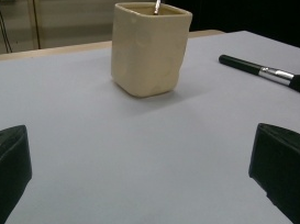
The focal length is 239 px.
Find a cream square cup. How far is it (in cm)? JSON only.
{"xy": [150, 47], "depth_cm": 28.2}
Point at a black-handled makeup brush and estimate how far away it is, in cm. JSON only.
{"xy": [269, 73], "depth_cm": 40.5}
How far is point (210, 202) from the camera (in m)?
0.20
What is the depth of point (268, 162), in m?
0.08
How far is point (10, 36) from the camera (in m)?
1.35
